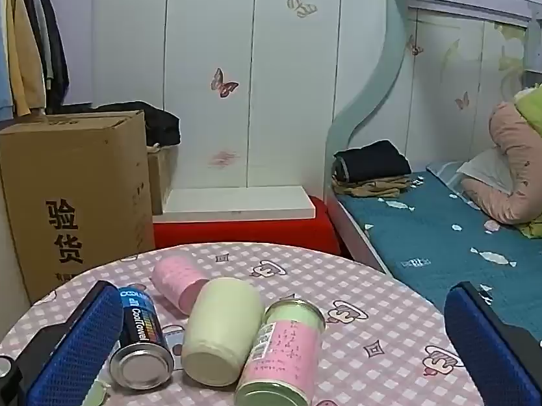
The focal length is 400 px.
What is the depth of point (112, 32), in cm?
162.9
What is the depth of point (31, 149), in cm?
104.1
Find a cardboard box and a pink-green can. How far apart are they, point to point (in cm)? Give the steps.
Cardboard box: at (158, 156), depth: about 154.6 cm
Pink-green can: at (278, 382), depth: about 29.8 cm
Difference across the image: about 53.5 cm
Depth difference = 154.6 - 29.8 = 124.8 cm
Total distance = sqrt(difference across the image^2 + depth difference^2) = sqrt(53.5^2 + 124.8^2) = 135.8 cm
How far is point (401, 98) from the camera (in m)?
1.89
